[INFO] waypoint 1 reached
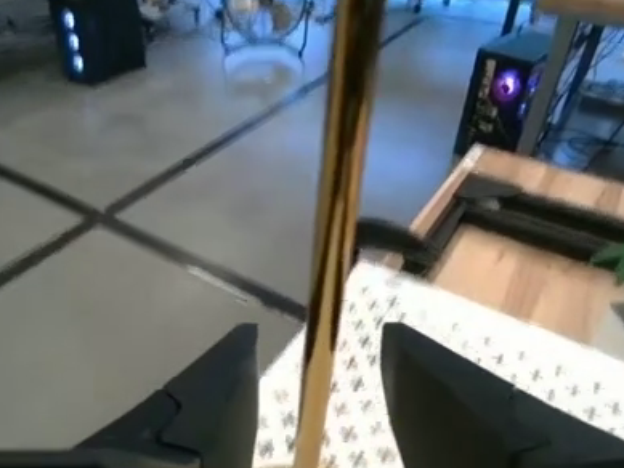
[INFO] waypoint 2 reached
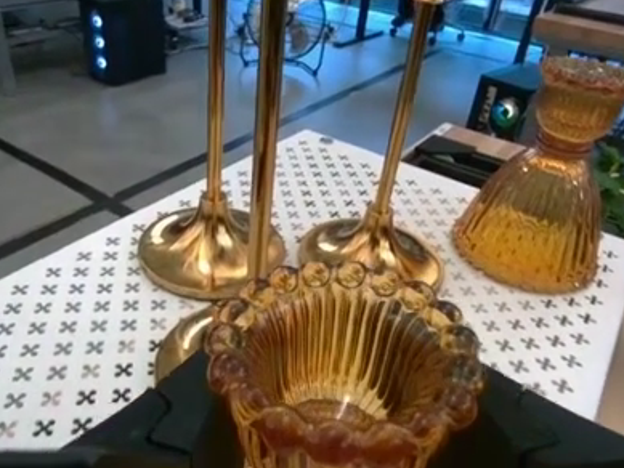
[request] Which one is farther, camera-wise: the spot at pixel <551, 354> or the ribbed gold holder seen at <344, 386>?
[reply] the spot at pixel <551, 354>
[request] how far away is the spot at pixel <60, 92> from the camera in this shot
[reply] 3.10 metres
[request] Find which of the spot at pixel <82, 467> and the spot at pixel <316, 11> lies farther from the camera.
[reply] the spot at pixel <316, 11>
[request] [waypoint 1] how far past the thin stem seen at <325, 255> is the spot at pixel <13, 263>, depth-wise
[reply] 1.70 metres
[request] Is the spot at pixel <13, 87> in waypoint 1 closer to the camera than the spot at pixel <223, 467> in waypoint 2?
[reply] no
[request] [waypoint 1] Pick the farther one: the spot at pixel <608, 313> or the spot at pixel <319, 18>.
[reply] the spot at pixel <319, 18>
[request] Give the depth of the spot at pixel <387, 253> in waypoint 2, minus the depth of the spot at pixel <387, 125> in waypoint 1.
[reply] -2.60 metres
